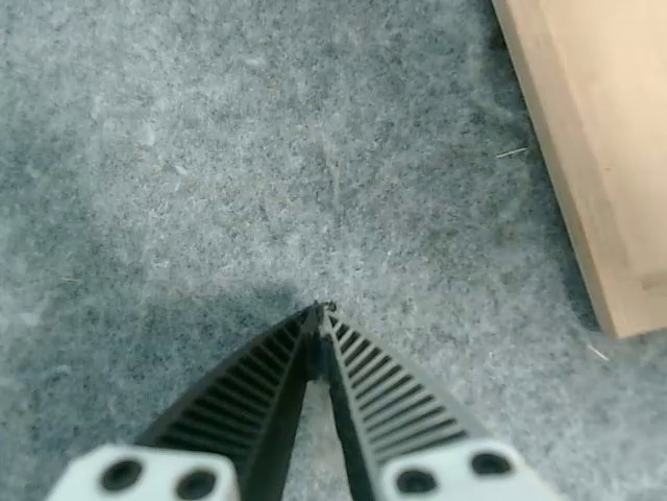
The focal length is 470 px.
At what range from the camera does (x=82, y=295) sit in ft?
0.471

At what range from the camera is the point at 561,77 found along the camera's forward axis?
0.130 metres

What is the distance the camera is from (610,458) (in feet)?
0.406

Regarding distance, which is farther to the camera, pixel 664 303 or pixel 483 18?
pixel 483 18

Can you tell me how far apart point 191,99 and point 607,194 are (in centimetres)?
12.3

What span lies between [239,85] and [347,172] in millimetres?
44

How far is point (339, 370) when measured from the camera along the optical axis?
3.96 inches

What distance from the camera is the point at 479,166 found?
136mm

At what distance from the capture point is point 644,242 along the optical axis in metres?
0.127

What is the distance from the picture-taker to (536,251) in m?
0.132

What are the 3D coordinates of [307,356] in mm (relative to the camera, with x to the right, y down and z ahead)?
(-6, 27, 119)

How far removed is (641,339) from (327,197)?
3.69 inches

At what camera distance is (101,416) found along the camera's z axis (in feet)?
0.456

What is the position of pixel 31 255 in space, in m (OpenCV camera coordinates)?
(-0.093, 0.002, 0.146)

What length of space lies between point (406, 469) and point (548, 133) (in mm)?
98

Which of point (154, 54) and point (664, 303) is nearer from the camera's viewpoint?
point (664, 303)

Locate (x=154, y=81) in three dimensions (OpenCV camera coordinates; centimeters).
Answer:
(-5.6, -5.3, 14.9)

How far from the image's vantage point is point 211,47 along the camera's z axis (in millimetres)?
148

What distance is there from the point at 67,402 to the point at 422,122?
134 mm

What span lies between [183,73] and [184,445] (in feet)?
0.370
